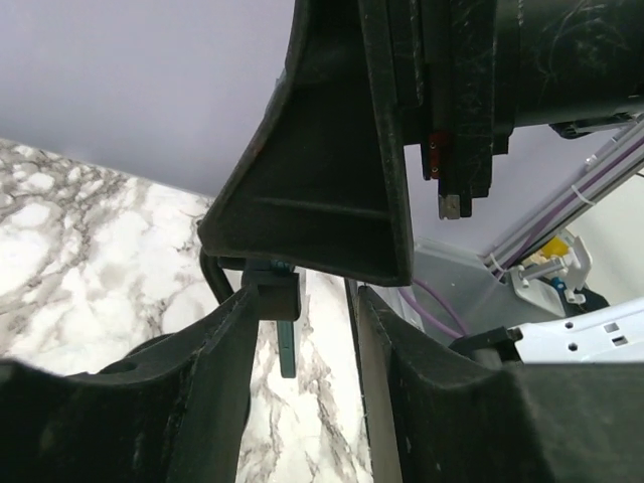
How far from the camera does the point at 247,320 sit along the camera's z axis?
0.374 feet

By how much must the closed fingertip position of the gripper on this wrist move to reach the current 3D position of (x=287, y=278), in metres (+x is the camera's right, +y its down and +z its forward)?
(-0.009, -0.006, 0.009)

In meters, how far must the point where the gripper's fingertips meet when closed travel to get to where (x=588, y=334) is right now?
0.248

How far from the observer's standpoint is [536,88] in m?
0.102

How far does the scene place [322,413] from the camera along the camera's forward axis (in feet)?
1.216

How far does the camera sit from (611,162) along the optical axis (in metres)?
0.536

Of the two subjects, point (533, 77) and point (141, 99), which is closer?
point (533, 77)

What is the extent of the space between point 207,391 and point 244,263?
0.100 m

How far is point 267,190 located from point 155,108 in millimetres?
376

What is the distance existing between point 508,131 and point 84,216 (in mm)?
392

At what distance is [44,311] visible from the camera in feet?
1.021

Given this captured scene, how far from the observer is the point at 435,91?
100mm

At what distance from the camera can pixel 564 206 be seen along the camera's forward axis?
23.00 inches

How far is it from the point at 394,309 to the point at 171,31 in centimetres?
39.2

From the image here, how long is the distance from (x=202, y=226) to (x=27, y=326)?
25.1cm

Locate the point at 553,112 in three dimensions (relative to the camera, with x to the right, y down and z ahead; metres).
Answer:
(0.063, -0.037, 0.106)

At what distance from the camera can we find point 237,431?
101mm

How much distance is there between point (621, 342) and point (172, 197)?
43.8 centimetres

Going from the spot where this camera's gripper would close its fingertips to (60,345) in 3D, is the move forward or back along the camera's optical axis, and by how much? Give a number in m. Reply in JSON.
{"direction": "forward", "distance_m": 0.153}

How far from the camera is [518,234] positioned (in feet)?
2.104

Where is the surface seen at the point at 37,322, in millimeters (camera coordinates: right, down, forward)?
(-224, 59, 304)

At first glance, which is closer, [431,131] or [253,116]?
[431,131]

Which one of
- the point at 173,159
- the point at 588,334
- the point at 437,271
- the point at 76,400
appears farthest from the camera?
the point at 437,271

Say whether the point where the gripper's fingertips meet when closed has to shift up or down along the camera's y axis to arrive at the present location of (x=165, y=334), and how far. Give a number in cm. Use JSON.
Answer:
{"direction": "down", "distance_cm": 5.8}

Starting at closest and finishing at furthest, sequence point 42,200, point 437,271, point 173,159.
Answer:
point 42,200 → point 173,159 → point 437,271

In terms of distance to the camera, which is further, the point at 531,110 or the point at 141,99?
the point at 141,99

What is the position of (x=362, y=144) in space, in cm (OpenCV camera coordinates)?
(1.0, -2.7, 10.3)
